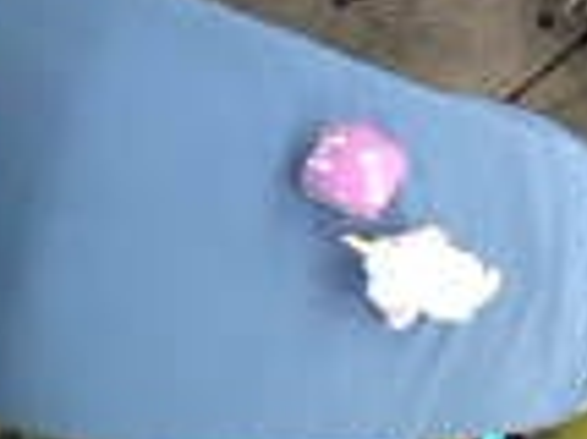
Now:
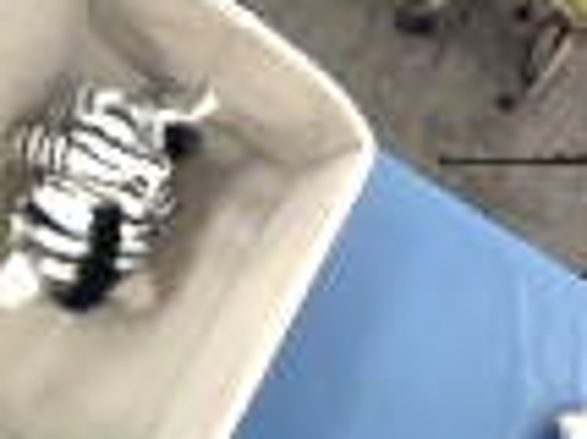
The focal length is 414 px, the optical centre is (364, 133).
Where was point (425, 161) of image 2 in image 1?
[309, 1]
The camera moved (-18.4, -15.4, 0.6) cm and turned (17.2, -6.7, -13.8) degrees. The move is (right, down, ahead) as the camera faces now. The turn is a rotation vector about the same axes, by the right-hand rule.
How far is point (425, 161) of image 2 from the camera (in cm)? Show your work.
Match in image 1: (309, 1)
Lens distortion: too large to triangulate
Estimated depth ~ 131.0 cm
